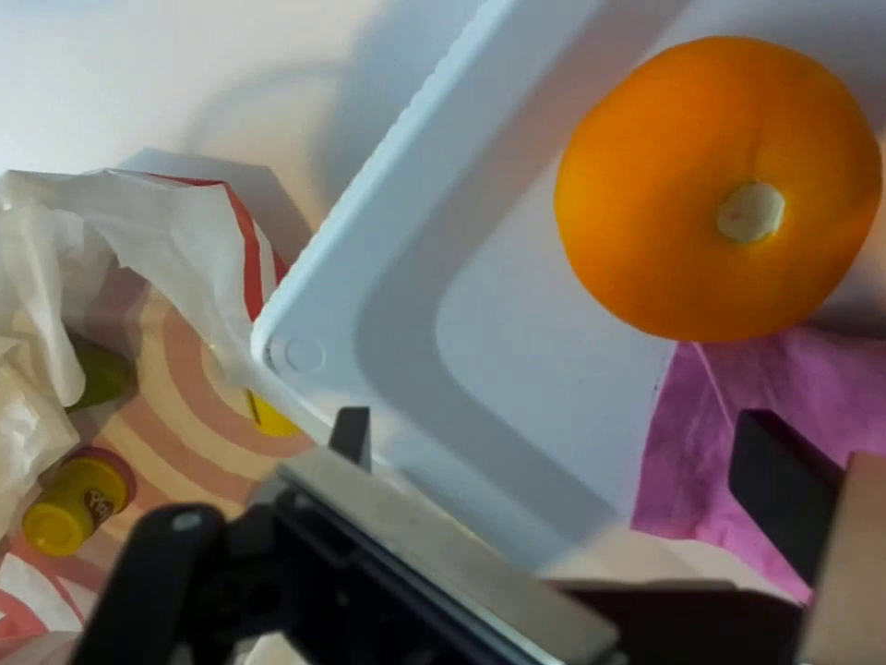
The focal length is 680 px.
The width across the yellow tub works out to 4.2 centimeters.
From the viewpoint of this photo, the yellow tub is 41.3 centimeters away.
